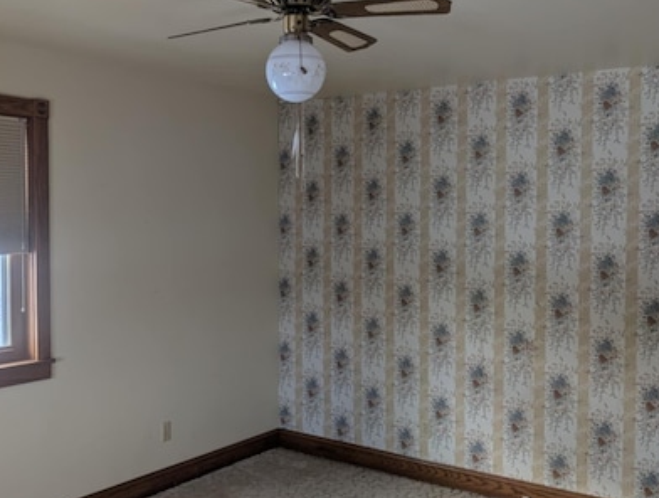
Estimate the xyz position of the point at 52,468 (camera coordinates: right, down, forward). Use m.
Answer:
(-1.40, 1.11, 3.60)

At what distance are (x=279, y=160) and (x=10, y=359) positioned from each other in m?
2.28

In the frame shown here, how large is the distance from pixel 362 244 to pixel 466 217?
739 mm

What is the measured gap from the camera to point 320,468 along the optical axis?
15.2ft

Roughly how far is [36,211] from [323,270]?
2.00m

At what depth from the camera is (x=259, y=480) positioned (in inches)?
172

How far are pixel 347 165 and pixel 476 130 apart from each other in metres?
0.90

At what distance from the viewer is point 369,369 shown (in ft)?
15.5

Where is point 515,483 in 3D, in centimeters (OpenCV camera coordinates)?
(106, 134, 417)

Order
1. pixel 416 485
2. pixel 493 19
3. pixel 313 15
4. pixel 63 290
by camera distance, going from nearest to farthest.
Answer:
pixel 313 15
pixel 493 19
pixel 63 290
pixel 416 485

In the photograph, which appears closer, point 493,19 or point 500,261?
point 493,19

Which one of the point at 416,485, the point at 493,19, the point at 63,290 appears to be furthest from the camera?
the point at 416,485

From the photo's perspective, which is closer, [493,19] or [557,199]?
[493,19]

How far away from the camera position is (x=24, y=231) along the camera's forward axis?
346 cm

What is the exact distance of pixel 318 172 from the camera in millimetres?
4870

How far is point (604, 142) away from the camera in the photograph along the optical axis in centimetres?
387

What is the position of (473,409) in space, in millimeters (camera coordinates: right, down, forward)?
(850, 953, 4312)

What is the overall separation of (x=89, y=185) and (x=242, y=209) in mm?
1224

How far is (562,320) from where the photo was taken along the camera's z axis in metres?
4.02

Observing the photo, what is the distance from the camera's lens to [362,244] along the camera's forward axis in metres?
4.71

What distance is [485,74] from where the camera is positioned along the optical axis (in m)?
3.99

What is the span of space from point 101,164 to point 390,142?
1783 millimetres

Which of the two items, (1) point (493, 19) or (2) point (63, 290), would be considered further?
(2) point (63, 290)
